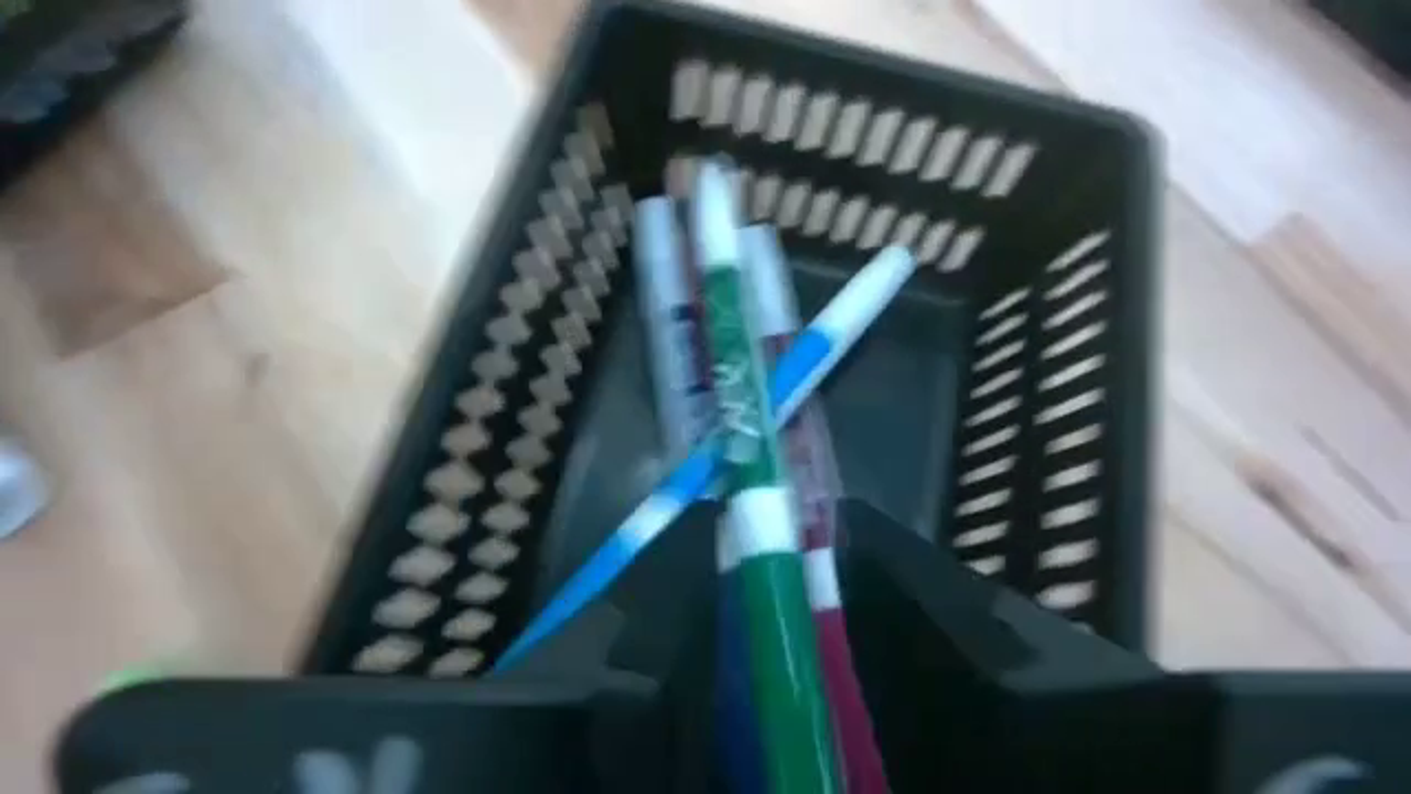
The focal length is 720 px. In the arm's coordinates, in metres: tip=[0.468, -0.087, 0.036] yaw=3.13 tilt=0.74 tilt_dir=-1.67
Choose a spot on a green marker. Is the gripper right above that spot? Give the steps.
Green marker: at (785, 680)
Where the gripper would land: (775, 528)
Offset right in the picture: about 0.000 m
Offset up in the picture: about -0.022 m
Picture right, in the arm's axes = (cos(yaw), sin(yaw)) = (cos(3.13), sin(3.13)) = (-1.000, 0.012)
Picture up, in the arm's axes = (-sin(yaw), cos(yaw)) = (-0.012, -1.000)
Move = offset right * picture right + offset up * picture up = 0.000 * (-1.000, 0.012) + (-0.022) * (-0.012, -1.000) = (0.000, 0.022) m
Target = tip + move = (0.468, -0.087) + (0.000, 0.022) = (0.468, -0.065) m
Length of the move = sqrt(0.000^2 + 0.022^2) = 0.022 m
Lined up (within 0.02 m)? 0.022 >= 0.02, so no
